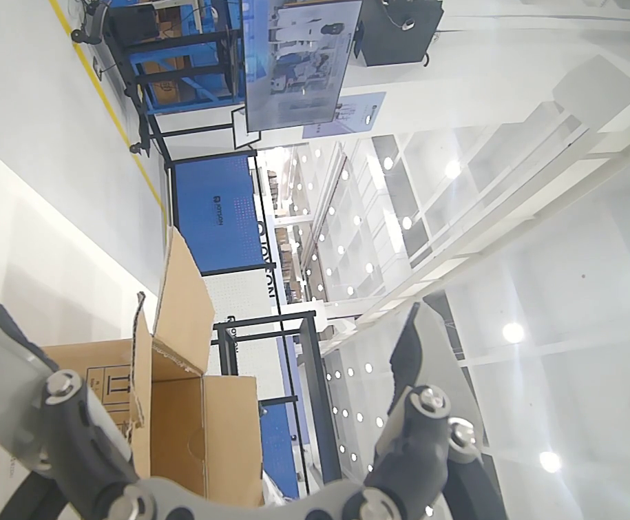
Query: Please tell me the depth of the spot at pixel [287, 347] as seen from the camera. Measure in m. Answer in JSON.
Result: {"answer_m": 3.23}
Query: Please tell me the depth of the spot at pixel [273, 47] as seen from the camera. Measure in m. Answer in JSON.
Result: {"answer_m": 2.48}
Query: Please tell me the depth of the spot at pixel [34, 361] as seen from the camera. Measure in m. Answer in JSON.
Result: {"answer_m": 0.07}
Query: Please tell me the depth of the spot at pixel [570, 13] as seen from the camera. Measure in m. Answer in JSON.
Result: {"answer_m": 3.47}
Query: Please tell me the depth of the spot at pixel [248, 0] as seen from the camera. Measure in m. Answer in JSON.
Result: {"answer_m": 2.17}
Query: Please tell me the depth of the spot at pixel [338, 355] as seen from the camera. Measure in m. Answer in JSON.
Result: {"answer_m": 6.71}
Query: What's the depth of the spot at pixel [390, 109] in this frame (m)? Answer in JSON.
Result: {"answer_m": 3.68}
